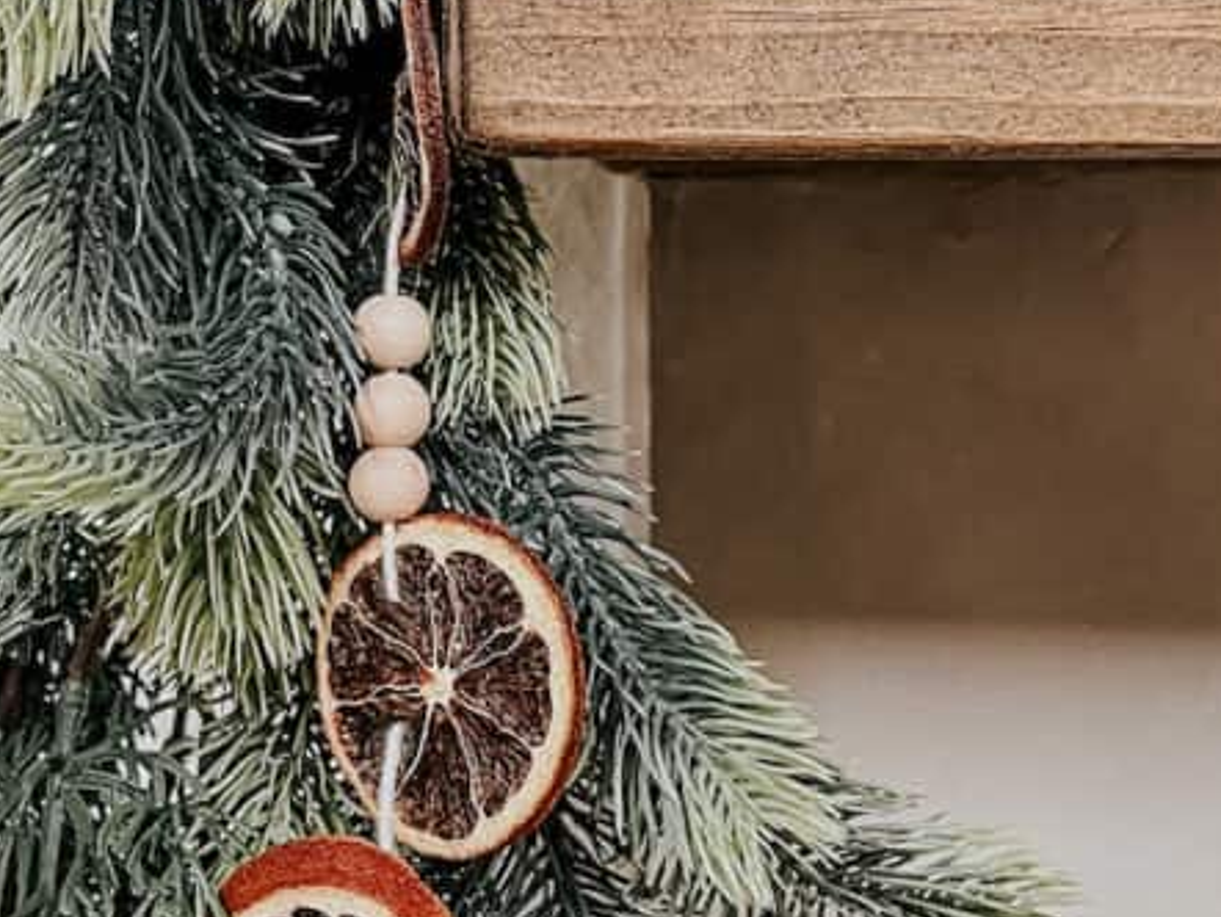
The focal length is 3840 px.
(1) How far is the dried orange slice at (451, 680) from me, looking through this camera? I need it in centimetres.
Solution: approx. 69.1 centimetres
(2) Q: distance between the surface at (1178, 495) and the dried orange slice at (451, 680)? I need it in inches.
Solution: approx. 9.2 inches
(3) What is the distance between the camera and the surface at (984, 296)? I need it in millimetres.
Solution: approx. 870 millimetres
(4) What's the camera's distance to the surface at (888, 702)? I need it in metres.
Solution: approx. 0.875 metres
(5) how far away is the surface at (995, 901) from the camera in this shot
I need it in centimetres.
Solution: approx. 72.1 centimetres
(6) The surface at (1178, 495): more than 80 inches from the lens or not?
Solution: nope
